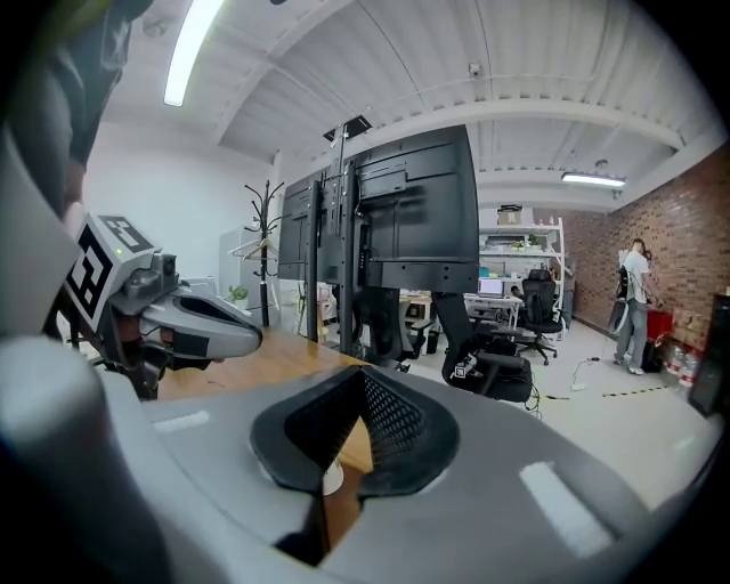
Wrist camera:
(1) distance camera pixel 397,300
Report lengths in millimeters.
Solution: 1075 millimeters or so.
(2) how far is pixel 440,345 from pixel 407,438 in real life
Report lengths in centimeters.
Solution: It's about 261.8 centimeters.
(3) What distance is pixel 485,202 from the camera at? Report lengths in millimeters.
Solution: It's roughly 2465 millimeters from the lens.
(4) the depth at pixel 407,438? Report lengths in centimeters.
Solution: 6.3 centimeters.
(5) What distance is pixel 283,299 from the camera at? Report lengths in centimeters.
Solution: Estimated at 223.4 centimeters.
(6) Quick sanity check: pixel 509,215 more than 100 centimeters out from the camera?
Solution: yes
